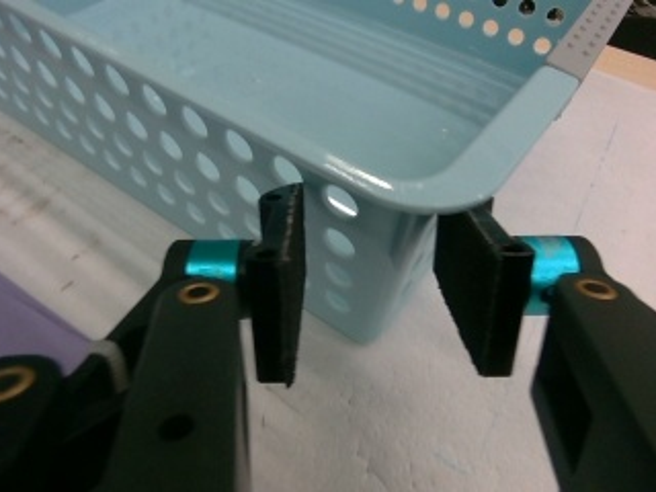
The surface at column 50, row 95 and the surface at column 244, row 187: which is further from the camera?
The surface at column 50, row 95.
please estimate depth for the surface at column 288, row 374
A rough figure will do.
Approximately 85 mm.
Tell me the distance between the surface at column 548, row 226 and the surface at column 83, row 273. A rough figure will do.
Approximately 186 mm.
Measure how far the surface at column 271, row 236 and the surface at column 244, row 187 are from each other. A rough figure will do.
Approximately 47 mm.
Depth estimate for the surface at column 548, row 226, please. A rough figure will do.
Approximately 188 mm.
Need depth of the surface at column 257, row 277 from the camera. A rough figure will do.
Approximately 77 mm.
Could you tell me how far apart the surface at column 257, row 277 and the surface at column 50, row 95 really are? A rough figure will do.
Approximately 156 mm.
